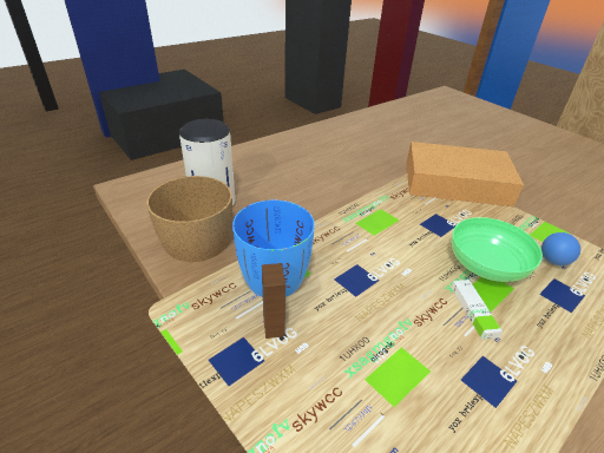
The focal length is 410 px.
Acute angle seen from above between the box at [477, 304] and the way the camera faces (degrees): 10
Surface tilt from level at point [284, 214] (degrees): 88
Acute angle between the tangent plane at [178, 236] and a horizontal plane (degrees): 86
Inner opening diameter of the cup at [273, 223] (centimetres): 8.5
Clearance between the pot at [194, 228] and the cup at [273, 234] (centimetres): 3.3
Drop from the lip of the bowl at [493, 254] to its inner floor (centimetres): 2.9
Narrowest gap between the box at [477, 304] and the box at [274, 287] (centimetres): 20.6
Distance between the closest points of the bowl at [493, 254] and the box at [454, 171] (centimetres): 9.0
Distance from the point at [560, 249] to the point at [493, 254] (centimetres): 7.6
